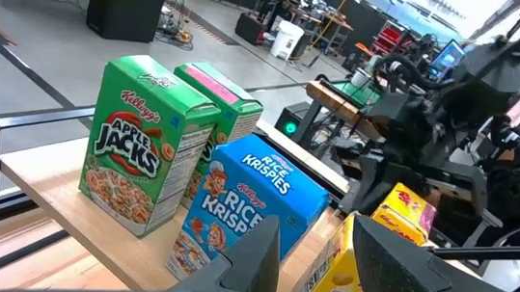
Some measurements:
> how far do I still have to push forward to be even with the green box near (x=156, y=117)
About 11.9 cm.
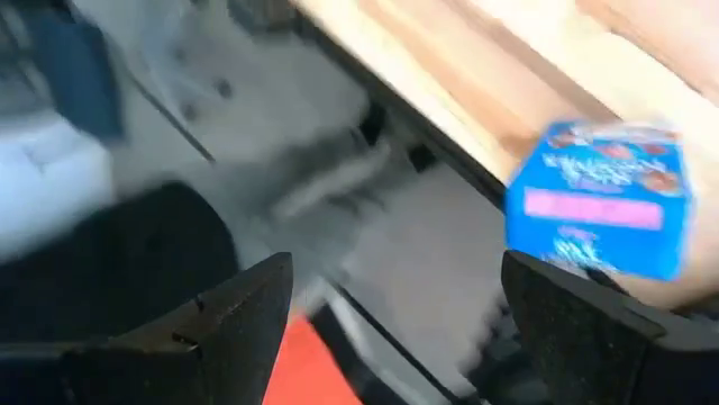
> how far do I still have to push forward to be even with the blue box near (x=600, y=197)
About 5.9 cm.
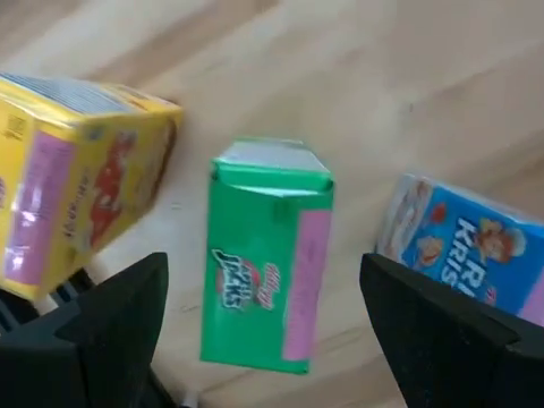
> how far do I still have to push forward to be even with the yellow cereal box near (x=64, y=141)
About 2.1 cm.
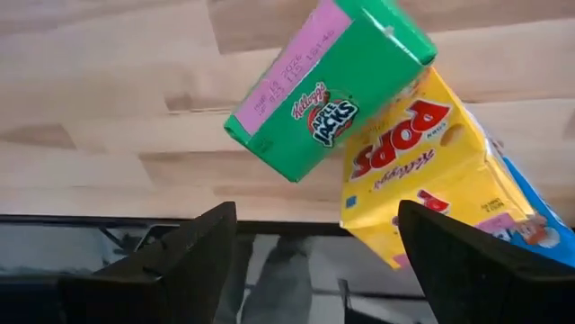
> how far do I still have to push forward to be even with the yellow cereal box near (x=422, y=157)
About 3.1 cm.
